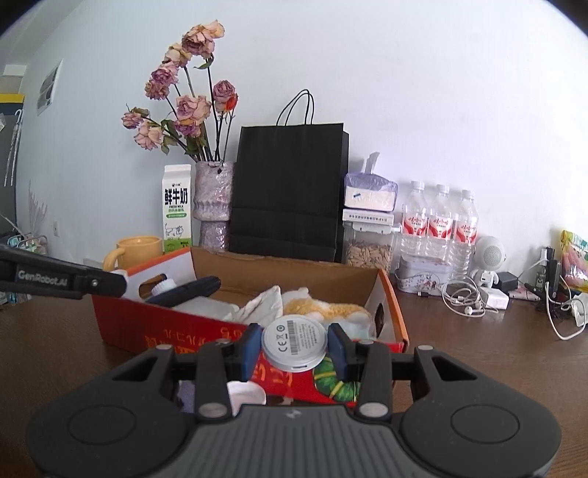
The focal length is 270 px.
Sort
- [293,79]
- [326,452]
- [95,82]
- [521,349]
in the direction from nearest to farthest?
[326,452], [521,349], [293,79], [95,82]

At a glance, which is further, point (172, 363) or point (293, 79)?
point (293, 79)

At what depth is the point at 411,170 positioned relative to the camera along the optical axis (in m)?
0.583

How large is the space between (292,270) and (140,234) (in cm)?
75.8

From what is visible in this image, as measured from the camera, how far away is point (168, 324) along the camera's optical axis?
22.6cm

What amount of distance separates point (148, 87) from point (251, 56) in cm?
31.0

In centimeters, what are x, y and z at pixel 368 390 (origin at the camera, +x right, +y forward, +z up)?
(1.9, 6.5, -3.3)

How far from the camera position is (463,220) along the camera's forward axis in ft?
1.747

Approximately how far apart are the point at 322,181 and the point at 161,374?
52.8 centimetres

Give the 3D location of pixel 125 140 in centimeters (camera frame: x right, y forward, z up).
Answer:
(-66.2, 83.9, 49.1)

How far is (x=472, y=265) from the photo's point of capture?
55.4 cm

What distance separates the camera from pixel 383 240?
0.535m

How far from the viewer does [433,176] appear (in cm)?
56.9

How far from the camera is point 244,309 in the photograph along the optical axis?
0.326 m

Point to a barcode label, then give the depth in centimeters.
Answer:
(294, 343), 13.4 centimeters

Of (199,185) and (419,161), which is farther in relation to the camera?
(199,185)

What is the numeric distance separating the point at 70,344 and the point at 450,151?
811 mm

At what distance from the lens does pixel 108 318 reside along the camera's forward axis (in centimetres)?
25.0
